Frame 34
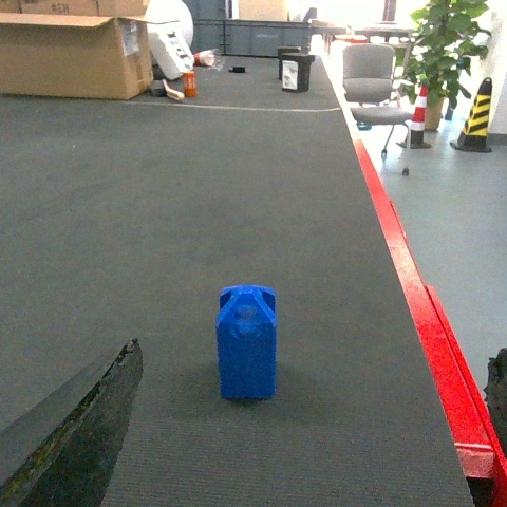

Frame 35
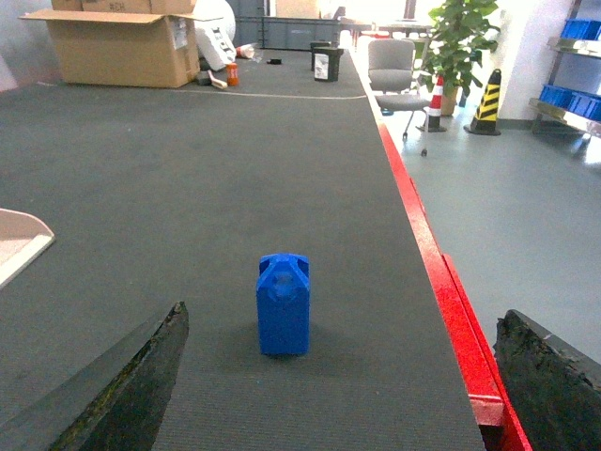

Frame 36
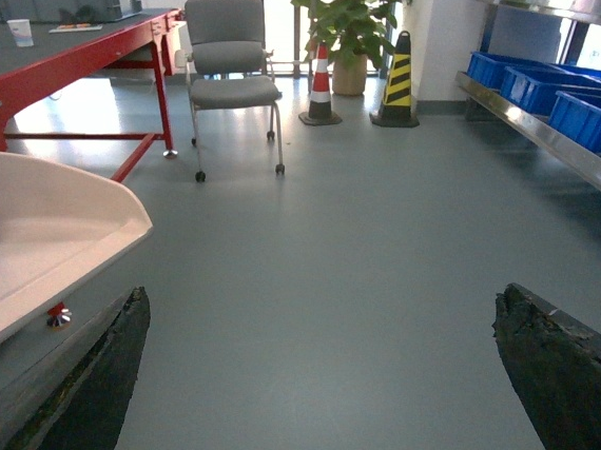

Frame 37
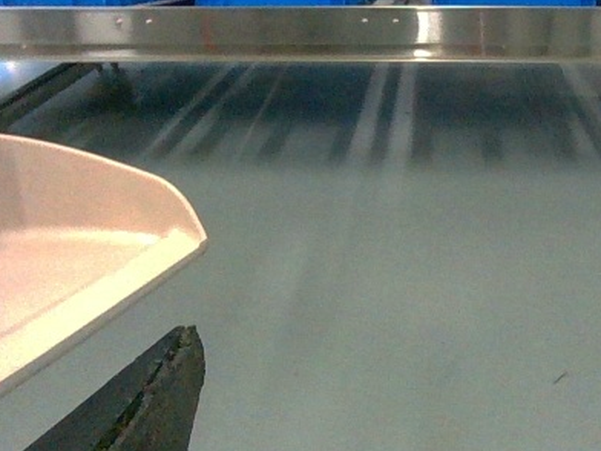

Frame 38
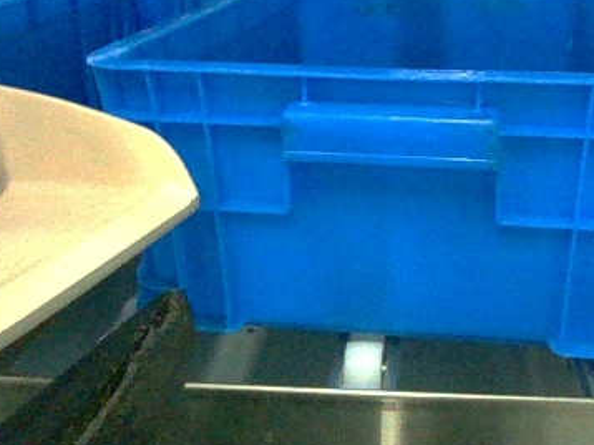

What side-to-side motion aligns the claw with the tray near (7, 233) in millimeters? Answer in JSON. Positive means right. {"right_mm": -182}
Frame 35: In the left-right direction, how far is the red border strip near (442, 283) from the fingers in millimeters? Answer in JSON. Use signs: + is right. {"right_mm": 150}
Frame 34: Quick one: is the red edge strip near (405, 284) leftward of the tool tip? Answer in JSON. {"result": false}
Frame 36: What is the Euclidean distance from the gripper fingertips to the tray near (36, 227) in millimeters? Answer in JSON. {"result_mm": 282}
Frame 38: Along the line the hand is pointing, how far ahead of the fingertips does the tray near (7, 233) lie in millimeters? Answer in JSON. {"result_mm": 156}
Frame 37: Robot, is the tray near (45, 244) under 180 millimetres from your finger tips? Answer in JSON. {"result": false}
